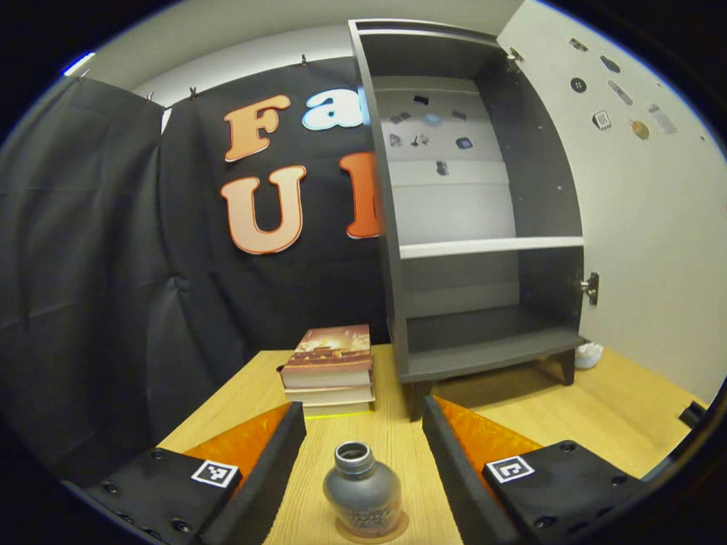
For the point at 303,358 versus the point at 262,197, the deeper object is the point at 262,197.
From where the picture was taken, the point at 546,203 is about 0.477 metres away.
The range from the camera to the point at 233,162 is 0.844 metres.
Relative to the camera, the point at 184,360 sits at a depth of 0.779 metres.
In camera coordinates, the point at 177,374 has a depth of 0.731 metres.
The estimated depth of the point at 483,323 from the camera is 0.539 metres.
